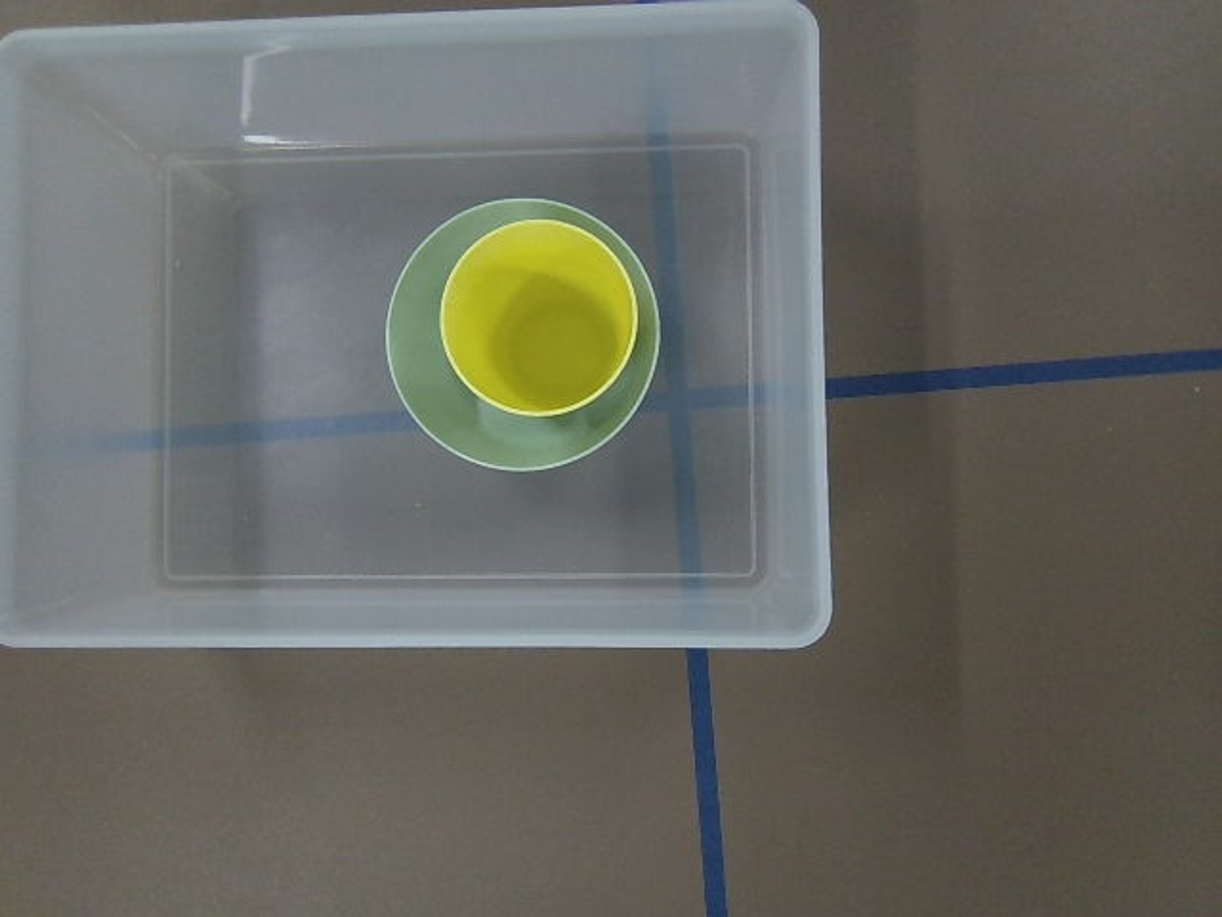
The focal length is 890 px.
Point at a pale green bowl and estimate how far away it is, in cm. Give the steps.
Location: (493, 438)
Opposite edges: (462, 455), (583, 212)
Size in pixels = √((583 − 462)² + (455 − 212)²) = 271 px
True size ≈ 11.7 cm
Depth = focal length × true size ÷ size in pixels = 890 × 11.7 ÷ 271 = 38.4 cm
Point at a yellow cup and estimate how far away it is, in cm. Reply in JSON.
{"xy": [537, 300], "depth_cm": 41.2}
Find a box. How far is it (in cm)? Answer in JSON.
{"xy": [222, 190], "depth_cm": 43.7}
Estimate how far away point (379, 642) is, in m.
0.324
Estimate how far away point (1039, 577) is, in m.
0.412
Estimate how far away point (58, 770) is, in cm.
43.2
